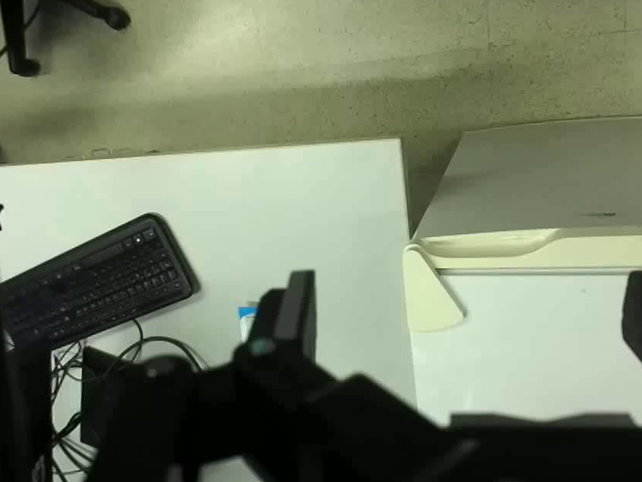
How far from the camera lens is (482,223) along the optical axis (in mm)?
699

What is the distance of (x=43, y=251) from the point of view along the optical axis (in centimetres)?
110.9

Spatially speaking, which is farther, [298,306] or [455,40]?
[455,40]

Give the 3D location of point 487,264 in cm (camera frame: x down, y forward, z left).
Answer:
(2.8, 66.0, -19.9)

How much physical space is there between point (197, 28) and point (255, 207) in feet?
3.173

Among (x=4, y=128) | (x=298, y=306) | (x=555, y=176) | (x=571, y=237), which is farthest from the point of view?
(x=4, y=128)

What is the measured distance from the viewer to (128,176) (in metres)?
0.983

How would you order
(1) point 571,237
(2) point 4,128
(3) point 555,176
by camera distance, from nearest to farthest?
(1) point 571,237 < (3) point 555,176 < (2) point 4,128

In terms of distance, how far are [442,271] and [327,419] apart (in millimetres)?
613

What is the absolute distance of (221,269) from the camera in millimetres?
981

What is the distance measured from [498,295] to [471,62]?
93.1cm

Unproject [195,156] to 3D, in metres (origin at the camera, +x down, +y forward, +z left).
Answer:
(-0.137, 0.922, 0.199)

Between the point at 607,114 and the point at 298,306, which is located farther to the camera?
the point at 607,114

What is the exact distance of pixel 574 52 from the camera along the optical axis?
132.1cm

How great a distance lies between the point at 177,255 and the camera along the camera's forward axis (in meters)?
1.012

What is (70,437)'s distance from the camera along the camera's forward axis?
4.239ft

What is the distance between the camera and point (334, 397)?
0.309 ft

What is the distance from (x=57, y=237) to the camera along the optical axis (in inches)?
42.78

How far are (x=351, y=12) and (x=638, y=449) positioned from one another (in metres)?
1.541

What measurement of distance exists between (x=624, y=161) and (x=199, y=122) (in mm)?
1256

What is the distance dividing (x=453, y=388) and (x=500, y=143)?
2.163 ft

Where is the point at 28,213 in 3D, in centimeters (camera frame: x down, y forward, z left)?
(-5.1, 108.9, 53.7)
